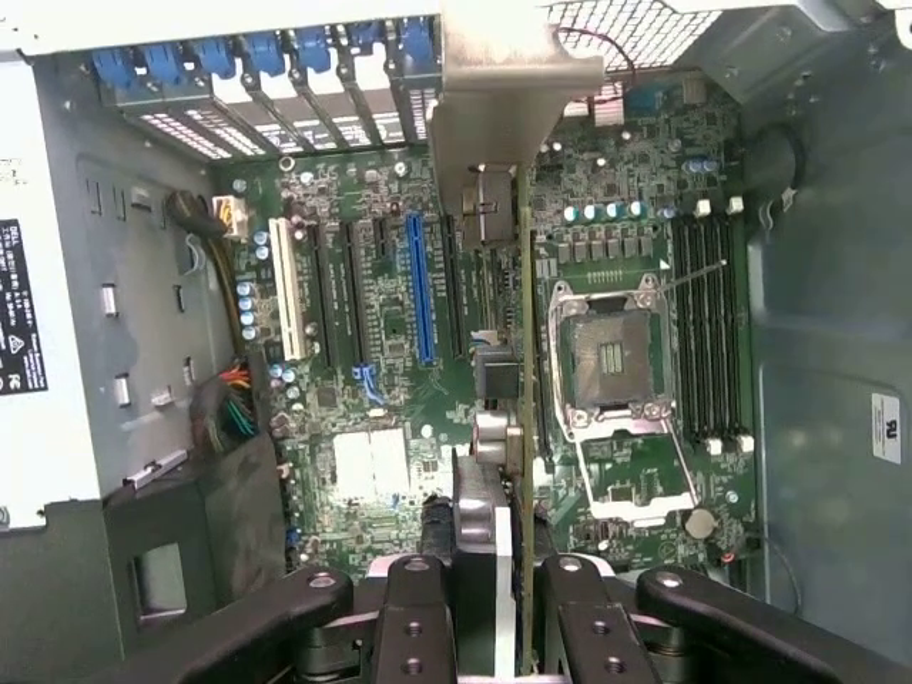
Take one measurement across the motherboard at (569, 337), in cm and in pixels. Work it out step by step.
True size: about 30.3 cm
Edges: (271, 382), (746, 311)
Size in pixels = sqrt((746 - 271)^2 + (382 - 311)^2) = 480 px
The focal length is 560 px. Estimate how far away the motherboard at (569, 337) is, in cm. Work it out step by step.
Depth = focal length * true size / size in pixels = 560 * 30.3 / 480 = 35.4 cm
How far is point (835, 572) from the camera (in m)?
0.292
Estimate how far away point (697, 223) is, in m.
0.346
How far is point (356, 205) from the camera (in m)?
0.348
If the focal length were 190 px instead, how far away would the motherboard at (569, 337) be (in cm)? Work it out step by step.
Depth = focal length * true size / size in pixels = 190 * 30.3 / 480 = 12.0 cm
